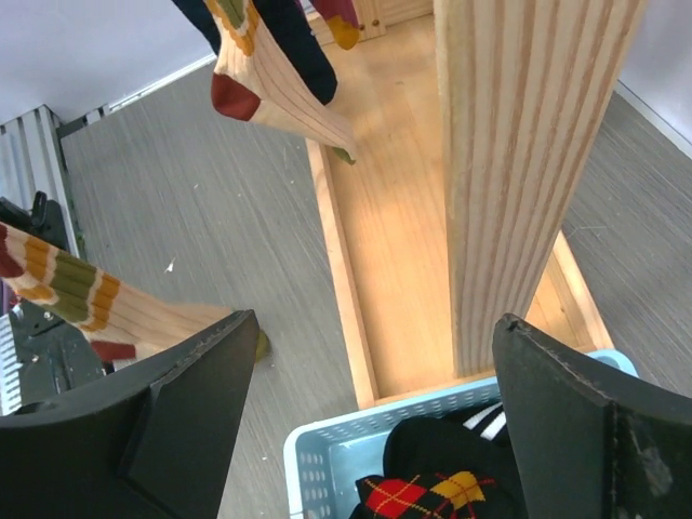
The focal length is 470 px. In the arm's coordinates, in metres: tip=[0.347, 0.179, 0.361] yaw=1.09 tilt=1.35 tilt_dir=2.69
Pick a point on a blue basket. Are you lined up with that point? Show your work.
Blue basket: at (333, 448)
Spot straight below the gripper: (418, 439)
Offset right in the picture ~ -0.084 m
Offset up in the picture ~ -0.004 m
Picture right, in the arm's axes = (cos(yaw), sin(yaw)) = (cos(1.09), sin(1.09)) = (0.462, 0.887)
Picture up, in the arm's axes = (-sin(yaw), cos(yaw)) = (-0.887, 0.462)
Move = offset right * picture right + offset up * picture up = -0.084 * (0.462, 0.887) + (-0.004) * (-0.887, 0.462) = (-0.035, -0.076) m
Target = tip + move = (0.347, 0.179) + (-0.035, -0.076) = (0.312, 0.103) m
Length of the move = sqrt((-0.035)**2 + (-0.076)**2) = 0.084 m
Lined up (within 0.02 m)? 0.084 >= 0.02, so no
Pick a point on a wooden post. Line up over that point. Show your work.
Wooden post: at (530, 53)
Spot straight below the gripper: (418, 439)
Offset right in the picture ~ 0.047 m
Offset up in the picture ~ 0.044 m
Picture right, in the arm's axes = (cos(yaw), sin(yaw)) = (cos(1.09), sin(1.09)) = (0.462, 0.887)
Picture up, in the arm's axes = (-sin(yaw), cos(yaw)) = (-0.887, 0.462)
Move = offset right * picture right + offset up * picture up = 0.047 * (0.462, 0.887) + 0.044 * (-0.887, 0.462) = (-0.017, 0.062) m
Target = tip + move = (0.347, 0.179) + (-0.017, 0.062) = (0.330, 0.241) m
Length of the move = sqrt((-0.017)**2 + 0.062**2) = 0.064 m
Lined up before the move (within 0.02 m)? 0.064 >= 0.02, so no
